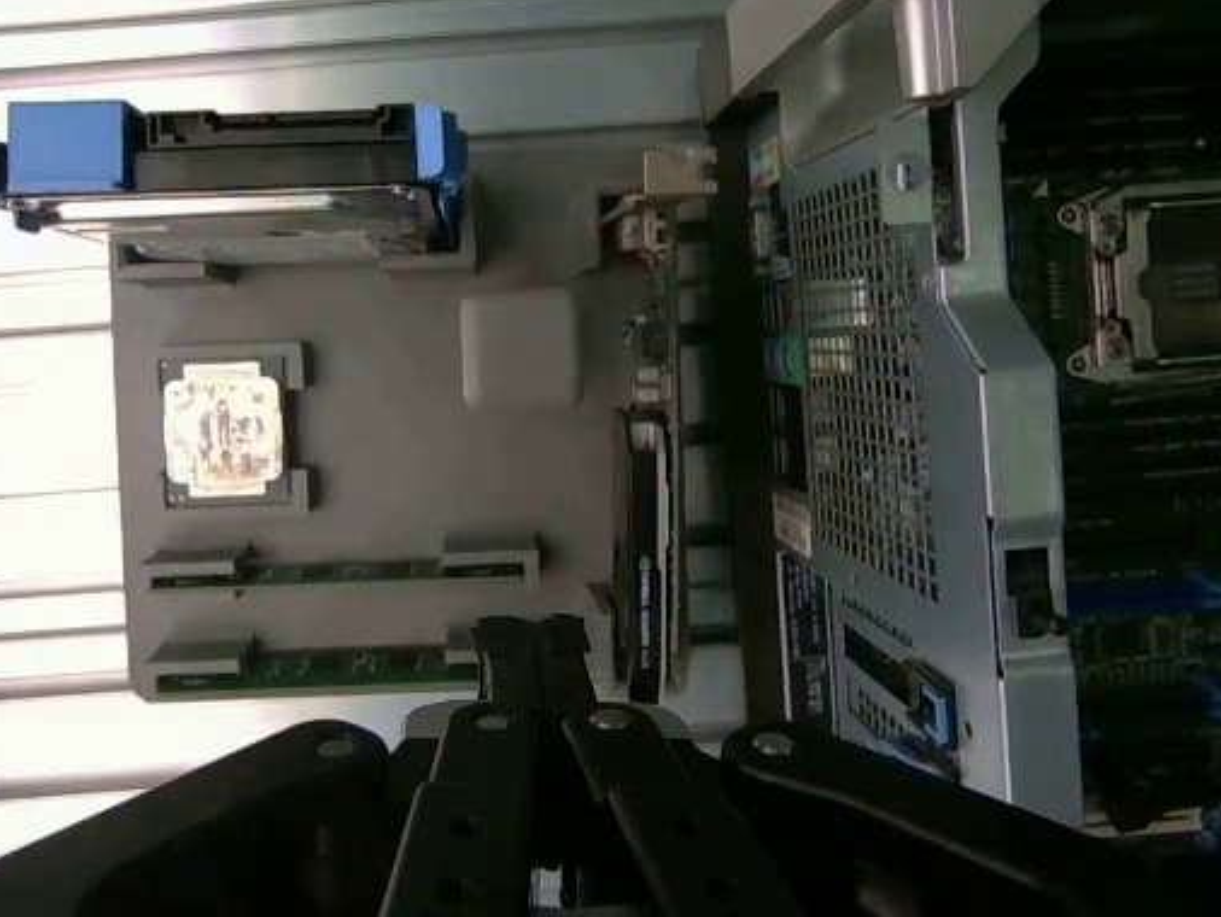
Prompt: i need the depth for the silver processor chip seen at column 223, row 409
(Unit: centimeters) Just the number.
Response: 35.0

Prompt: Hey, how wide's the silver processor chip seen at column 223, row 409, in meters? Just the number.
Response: 0.044

